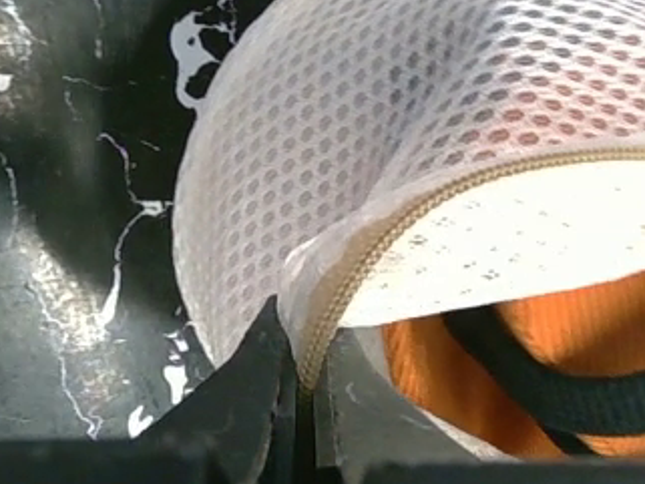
Pixel (129, 85): how much farther than pixel (252, 456)?
1. 22.8in
2. 6.0in
3. 3.1in
4. 11.7in
Answer: 2
Which has the lower depth value, pixel (145, 260) or pixel (79, 480)?
1. pixel (145, 260)
2. pixel (79, 480)
Answer: 2
For this image, determine the depth of pixel (113, 384).
1. 5.3in
2. 9.9in
Answer: 2
How far into the scene is pixel (57, 17), counting from the camera?
1. 3.1in
2. 14.0in
3. 5.1in
4. 8.4in
Answer: 4
Give the 3D distance separating pixel (113, 384) and pixel (145, 260).
1. 0.9in
2. 1.6in
3. 0.5in
Answer: 2
Length of the straight line joining pixel (129, 85) and pixel (252, 456)?
1. 4.6in
2. 10.2in
3. 3.1in
4. 6.9in
Answer: 4
Along the viewing direction, how far away is pixel (173, 31)?
1. 4.3in
2. 9.2in
Answer: 2
